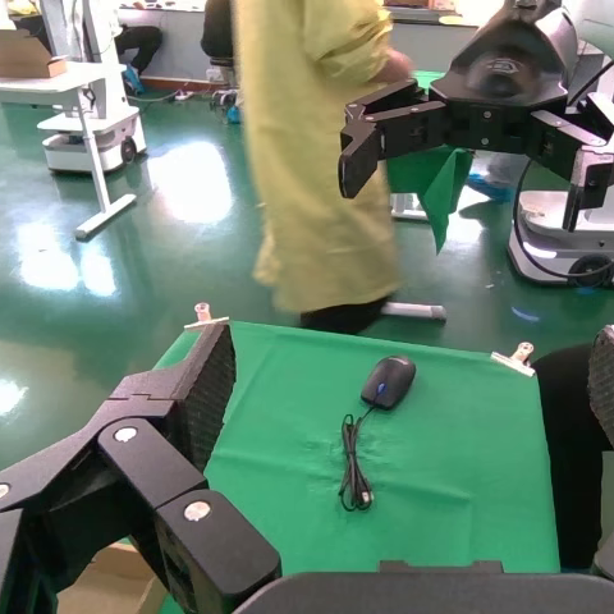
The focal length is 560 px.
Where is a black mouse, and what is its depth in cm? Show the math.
Position in the image: (388, 380)
Edge pixels: (371, 373), (407, 392)
Apparent size = √((407 - 371)² + (392 - 373)²) = 41 px
True size ≈ 5.8 cm
Depth = focal length × true size / apparent size = 560 × 5.8 / 41 = 79.2 cm
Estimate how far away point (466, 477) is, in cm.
69.3
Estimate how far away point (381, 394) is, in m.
0.78
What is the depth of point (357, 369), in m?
0.85
